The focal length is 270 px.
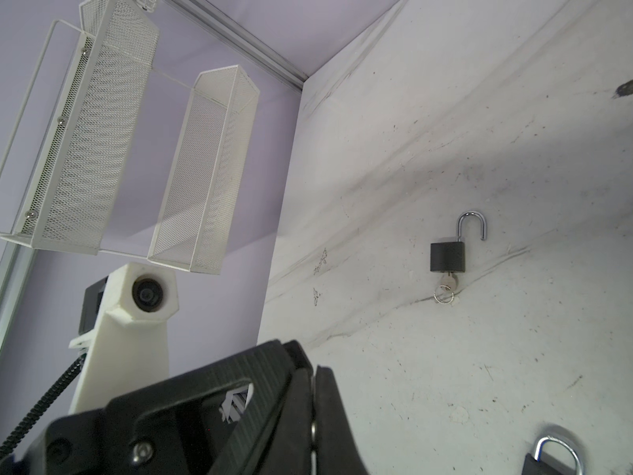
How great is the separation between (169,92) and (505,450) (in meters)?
0.661

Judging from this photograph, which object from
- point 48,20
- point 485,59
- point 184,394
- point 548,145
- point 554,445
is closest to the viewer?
point 184,394

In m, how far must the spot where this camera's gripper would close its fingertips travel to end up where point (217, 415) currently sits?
0.059

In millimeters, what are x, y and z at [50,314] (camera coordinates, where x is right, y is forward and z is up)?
(-414, 409, -112)

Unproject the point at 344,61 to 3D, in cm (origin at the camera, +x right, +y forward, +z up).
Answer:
(5.6, 52.2, 32.7)

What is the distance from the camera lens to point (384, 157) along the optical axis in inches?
15.13

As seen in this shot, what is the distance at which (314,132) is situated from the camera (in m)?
0.555

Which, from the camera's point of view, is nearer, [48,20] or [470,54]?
[470,54]

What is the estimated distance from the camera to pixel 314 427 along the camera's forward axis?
70mm

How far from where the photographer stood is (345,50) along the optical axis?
529 mm

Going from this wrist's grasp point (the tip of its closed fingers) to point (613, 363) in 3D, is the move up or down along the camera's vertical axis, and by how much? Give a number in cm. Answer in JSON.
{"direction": "down", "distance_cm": 3.0}

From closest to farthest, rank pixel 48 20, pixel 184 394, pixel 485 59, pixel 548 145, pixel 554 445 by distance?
pixel 184 394
pixel 554 445
pixel 548 145
pixel 485 59
pixel 48 20

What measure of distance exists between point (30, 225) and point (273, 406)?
49.8cm

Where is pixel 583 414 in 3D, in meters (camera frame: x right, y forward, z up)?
(0.182, 0.189, -0.113)

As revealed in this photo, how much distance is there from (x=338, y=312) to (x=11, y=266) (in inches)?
18.45

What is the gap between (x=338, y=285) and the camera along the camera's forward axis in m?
0.404

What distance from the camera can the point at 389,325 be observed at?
0.322 meters

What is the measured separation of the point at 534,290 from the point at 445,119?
199 mm

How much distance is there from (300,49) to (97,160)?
0.478 meters

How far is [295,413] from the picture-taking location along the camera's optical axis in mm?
73

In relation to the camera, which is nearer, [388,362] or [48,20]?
[388,362]

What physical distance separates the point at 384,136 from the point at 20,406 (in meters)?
0.656

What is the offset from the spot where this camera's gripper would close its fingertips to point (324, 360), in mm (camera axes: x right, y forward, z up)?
(14, 300, -121)

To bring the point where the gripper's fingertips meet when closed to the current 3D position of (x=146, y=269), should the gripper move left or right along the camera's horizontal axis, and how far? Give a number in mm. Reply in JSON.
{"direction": "left", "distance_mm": 101}

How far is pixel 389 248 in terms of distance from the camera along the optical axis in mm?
346

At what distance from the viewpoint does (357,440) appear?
0.323m

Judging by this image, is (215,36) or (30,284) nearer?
(30,284)
